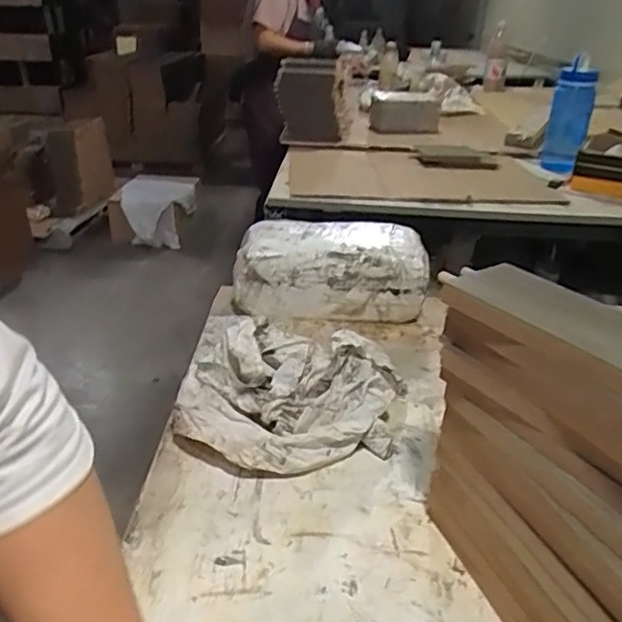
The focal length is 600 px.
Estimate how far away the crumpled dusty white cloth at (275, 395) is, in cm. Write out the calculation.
Edge pixels: (178, 394), (404, 394)
True span: about 21.7 cm
Span in the image = 404 - 178 = 226 px
Distance from the camera = focal length * true span / span in the image = 600 * 21.7 / 226 = 57.6 cm
